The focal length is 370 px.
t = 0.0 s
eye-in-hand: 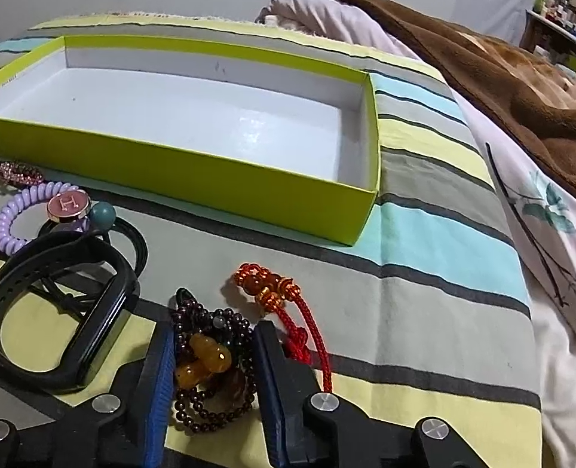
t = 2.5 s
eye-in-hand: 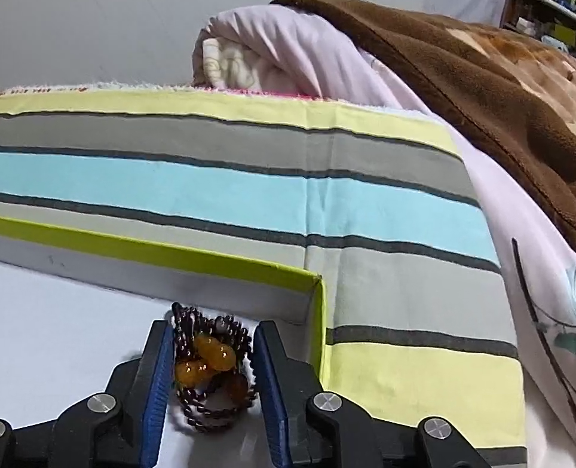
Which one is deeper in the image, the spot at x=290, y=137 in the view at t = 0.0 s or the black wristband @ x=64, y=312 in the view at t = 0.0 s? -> The spot at x=290, y=137 in the view at t = 0.0 s is further away.
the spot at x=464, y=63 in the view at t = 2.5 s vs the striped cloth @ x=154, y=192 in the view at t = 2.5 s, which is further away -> Farther: the spot at x=464, y=63 in the view at t = 2.5 s
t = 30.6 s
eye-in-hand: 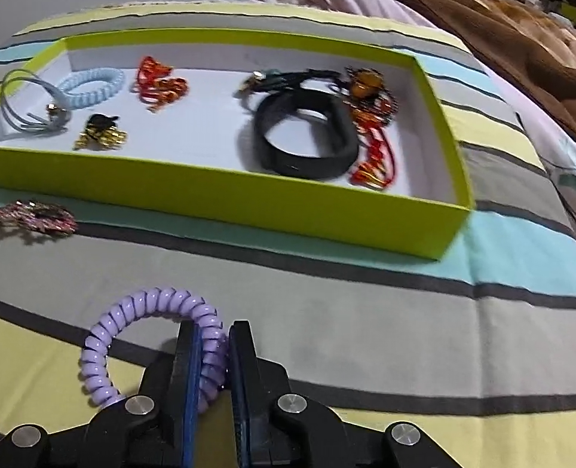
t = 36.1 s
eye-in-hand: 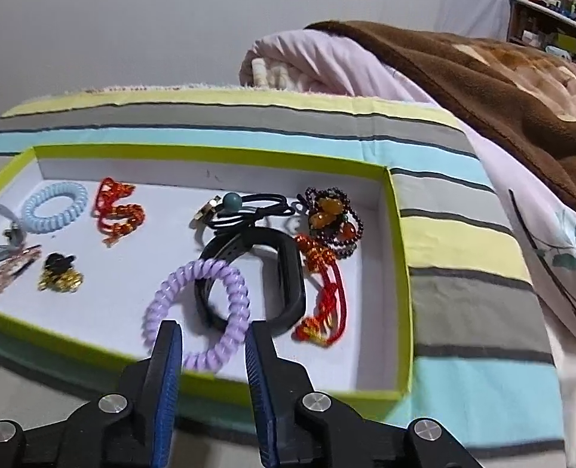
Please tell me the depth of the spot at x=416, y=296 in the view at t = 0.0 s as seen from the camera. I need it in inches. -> Its depth is about 6.4 in.
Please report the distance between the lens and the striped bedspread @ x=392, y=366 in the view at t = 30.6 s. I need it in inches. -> I'd say 5.0 in.
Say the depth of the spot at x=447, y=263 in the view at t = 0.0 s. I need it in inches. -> Approximately 7.1 in.
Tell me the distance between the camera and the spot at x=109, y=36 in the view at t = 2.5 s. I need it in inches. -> The depth is 38.0 in.
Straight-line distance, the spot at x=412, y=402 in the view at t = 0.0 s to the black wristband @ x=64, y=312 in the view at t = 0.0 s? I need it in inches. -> Roughly 5.6 in in a straight line.
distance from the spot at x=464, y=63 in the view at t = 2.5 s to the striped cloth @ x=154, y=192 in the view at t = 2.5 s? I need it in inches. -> Looks like 17.5 in.
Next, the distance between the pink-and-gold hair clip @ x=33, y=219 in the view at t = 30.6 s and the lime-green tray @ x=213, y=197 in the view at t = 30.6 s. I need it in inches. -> Roughly 3.5 in.
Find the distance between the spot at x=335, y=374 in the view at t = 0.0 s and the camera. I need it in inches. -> It's about 5.2 in away.
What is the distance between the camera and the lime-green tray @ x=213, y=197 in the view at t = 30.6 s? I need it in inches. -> 5.8 in or so.
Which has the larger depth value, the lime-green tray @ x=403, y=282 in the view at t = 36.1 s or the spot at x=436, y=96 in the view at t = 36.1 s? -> It's the spot at x=436, y=96 in the view at t = 36.1 s.
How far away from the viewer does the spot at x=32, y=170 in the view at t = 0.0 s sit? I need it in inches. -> That's 6.8 in.
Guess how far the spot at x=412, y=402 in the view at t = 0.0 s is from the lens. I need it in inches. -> It's roughly 5.0 in from the lens.
